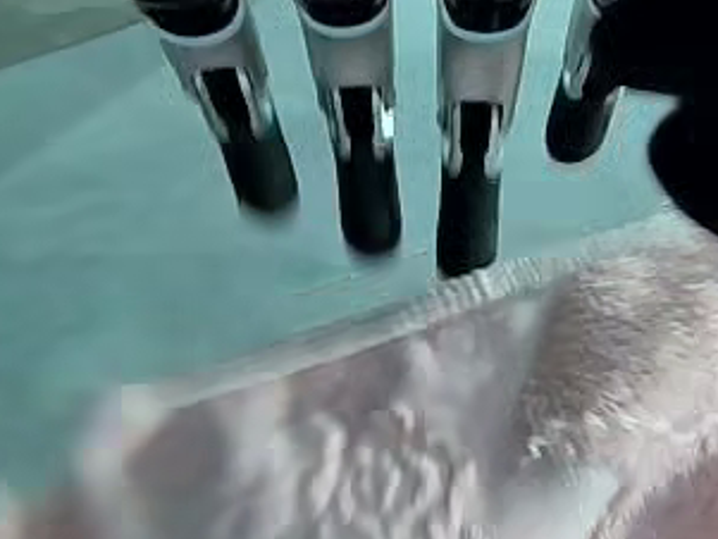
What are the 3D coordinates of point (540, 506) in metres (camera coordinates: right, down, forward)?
(0.042, 0.055, 0.167)

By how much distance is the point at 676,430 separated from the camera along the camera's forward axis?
0.163 m

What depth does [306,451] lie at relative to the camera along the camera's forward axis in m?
0.169

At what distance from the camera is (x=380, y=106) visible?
15.3 centimetres

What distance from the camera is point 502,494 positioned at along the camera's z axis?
0.166 metres

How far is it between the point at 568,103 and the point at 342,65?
0.062 metres

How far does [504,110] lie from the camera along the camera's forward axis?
0.518ft

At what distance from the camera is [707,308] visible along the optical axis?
0.164 meters

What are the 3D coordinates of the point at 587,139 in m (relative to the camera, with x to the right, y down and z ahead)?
(0.056, -0.032, 0.178)

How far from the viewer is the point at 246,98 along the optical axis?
14.1 centimetres

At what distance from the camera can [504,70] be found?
136 mm

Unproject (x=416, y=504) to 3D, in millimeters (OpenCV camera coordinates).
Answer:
(13, 53, 164)

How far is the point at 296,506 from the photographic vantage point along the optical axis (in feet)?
0.542
